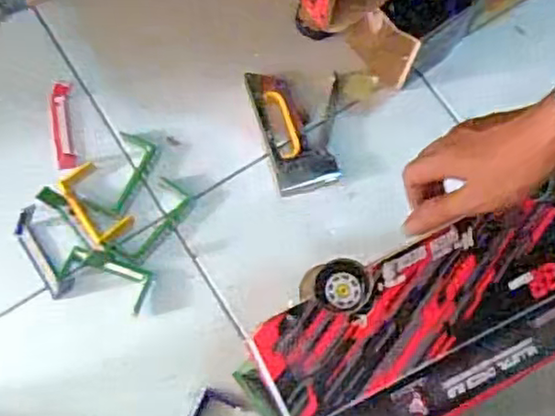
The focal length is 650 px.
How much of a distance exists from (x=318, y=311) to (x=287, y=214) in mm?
314

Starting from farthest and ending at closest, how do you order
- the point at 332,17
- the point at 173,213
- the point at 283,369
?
the point at 173,213, the point at 332,17, the point at 283,369

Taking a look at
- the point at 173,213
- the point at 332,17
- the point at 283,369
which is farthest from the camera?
the point at 173,213

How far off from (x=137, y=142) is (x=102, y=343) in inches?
10.06

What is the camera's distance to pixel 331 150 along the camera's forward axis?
845 millimetres

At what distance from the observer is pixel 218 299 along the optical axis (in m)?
0.788

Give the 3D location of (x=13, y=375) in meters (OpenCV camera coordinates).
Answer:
(-0.305, 0.193, 0.749)

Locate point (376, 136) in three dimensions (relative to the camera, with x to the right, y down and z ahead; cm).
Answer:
(13.2, -9.5, 86.1)

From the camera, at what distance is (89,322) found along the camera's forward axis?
0.770 m

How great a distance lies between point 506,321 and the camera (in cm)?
52.7

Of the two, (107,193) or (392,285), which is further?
(107,193)

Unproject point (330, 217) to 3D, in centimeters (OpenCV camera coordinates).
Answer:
(6.8, 1.2, 82.8)

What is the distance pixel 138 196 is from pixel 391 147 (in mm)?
335

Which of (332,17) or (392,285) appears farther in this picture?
(332,17)

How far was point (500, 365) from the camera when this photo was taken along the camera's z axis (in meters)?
0.521

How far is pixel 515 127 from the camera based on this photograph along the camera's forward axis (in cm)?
44.7

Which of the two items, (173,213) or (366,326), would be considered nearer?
(366,326)

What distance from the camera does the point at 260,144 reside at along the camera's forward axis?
2.760 ft

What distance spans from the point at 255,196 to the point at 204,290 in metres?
0.137

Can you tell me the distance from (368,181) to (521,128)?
0.394m

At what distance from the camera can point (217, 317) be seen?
781mm

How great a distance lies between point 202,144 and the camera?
84.9cm

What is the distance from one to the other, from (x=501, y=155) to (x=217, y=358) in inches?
17.47
